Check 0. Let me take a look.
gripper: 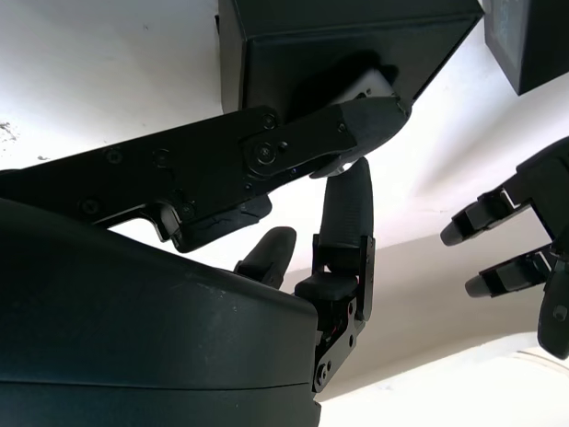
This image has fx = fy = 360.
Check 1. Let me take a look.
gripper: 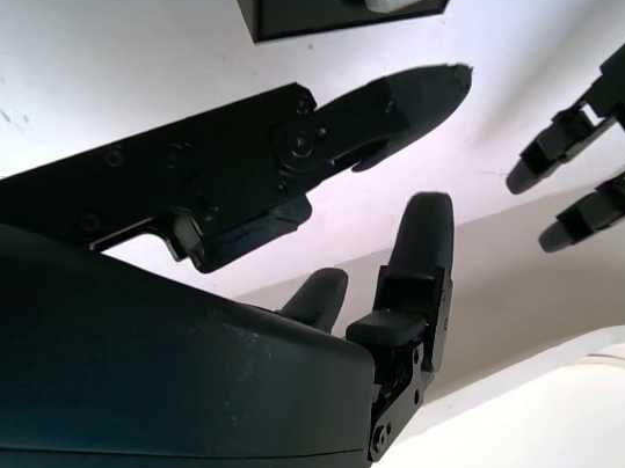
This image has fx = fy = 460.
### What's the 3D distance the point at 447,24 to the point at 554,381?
92.2 centimeters.

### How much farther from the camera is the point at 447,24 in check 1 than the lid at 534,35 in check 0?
10.5 centimeters.

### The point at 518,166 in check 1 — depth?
32.1 centimeters.

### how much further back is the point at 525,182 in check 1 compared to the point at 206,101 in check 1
6.9 centimeters.

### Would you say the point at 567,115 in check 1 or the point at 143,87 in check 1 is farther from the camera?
The point at 567,115 in check 1.

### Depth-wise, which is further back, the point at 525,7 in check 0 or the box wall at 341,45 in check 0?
The point at 525,7 in check 0.

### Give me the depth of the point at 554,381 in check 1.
93.9 centimeters.

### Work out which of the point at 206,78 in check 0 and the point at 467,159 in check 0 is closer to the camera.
The point at 206,78 in check 0.

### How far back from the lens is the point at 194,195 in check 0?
8.3 centimeters.

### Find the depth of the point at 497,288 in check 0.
27.5 centimeters.

